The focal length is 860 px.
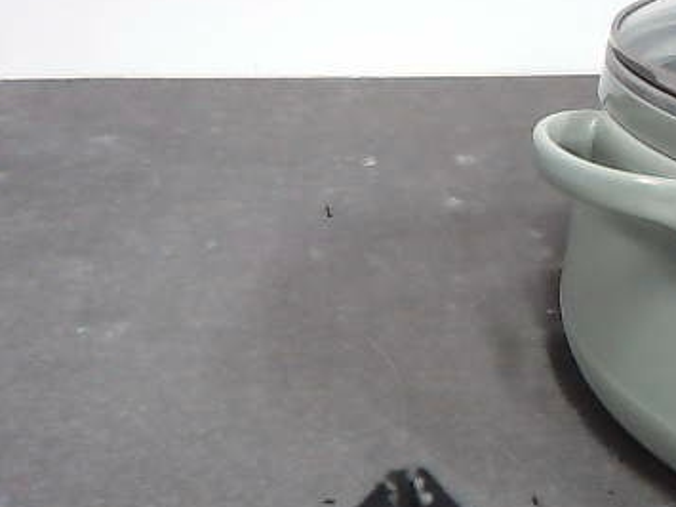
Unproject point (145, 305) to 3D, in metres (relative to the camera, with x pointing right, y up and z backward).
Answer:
(-0.092, -0.026, -0.426)

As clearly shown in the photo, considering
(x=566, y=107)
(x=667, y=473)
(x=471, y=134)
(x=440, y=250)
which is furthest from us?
(x=566, y=107)

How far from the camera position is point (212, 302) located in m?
0.428

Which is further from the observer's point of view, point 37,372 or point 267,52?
point 267,52

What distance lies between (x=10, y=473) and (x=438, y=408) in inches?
6.38

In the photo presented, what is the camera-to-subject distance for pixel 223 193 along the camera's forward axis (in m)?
0.549

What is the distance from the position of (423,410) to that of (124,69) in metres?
0.531

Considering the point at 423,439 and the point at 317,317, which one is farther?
the point at 317,317

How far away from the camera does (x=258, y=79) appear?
77.8 cm

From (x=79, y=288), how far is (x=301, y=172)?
0.185m

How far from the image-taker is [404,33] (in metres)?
0.767

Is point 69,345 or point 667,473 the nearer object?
point 667,473

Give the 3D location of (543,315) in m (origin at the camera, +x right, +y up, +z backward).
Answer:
(0.098, -0.029, -0.406)

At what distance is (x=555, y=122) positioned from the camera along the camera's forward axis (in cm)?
28.3

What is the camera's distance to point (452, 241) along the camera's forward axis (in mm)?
481

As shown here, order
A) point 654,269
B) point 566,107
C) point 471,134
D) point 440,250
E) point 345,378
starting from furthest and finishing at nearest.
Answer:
point 566,107 → point 471,134 → point 440,250 → point 345,378 → point 654,269

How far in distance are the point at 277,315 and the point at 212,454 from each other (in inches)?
4.04

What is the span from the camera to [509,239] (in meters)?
0.481

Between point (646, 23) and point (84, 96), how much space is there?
53.0 centimetres

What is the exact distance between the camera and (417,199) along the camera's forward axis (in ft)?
1.753

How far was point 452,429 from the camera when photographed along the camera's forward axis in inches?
13.09

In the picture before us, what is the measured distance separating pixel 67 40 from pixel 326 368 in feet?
1.647

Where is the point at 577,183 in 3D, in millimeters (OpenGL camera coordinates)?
(70, 20, -249)
